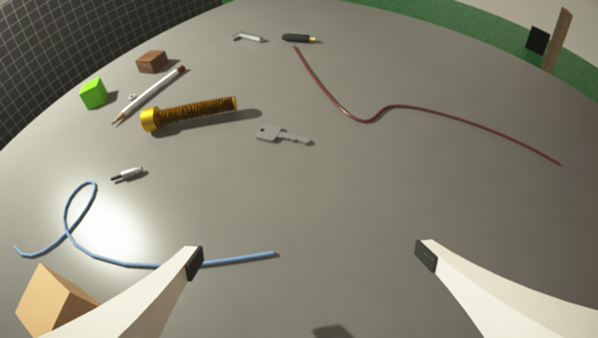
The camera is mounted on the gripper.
Q: distance between the key at (276,133) and the plug at (128,173)?
13.8 cm
Tell me how far into the scene the bolt at (185,112) sits, measured from the camera.
25.0 cm
does the cube at (51,302) sit closer to the lens than the key at (276,133) does
Write 1 for yes and 0 for no.
1
How far is it from the surface at (139,282) over to the nut at (132,98)?
29.7 cm
What's the distance from my viewpoint to the pencil at (149,93)?
30.3 cm
Checking: how far is the nut at (132,98) from my camera right now?
30.3 cm
What depth does the camera see the plug at (128,173) at?
21.7 cm
